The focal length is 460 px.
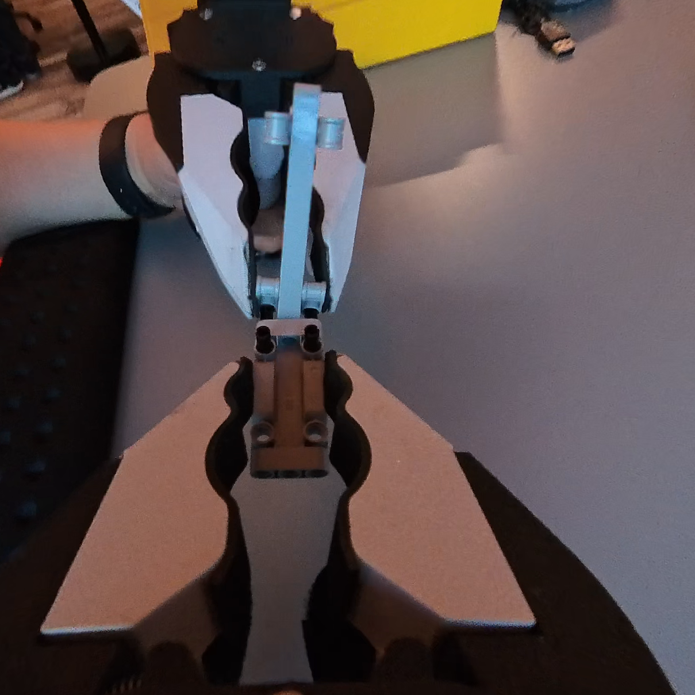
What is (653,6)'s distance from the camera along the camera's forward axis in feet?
1.385

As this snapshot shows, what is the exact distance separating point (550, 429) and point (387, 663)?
0.576 ft

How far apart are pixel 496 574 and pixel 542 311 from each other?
7.98 inches

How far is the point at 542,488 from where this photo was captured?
194mm

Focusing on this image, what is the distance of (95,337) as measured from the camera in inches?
10.06

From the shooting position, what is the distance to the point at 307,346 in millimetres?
150

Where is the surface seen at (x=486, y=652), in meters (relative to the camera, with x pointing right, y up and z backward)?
(0.018, -0.040, -0.058)

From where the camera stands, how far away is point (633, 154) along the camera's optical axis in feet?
1.041

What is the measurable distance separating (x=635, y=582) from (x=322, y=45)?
9.92 inches

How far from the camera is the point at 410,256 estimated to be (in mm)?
289

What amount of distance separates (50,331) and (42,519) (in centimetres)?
11.9

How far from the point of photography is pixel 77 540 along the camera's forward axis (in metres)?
0.068

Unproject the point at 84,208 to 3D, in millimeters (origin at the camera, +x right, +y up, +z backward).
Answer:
(-181, 91, -309)

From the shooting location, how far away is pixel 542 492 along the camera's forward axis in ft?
0.635

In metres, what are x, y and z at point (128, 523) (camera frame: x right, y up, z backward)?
(-0.038, -0.030, -0.072)

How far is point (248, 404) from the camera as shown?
127 millimetres
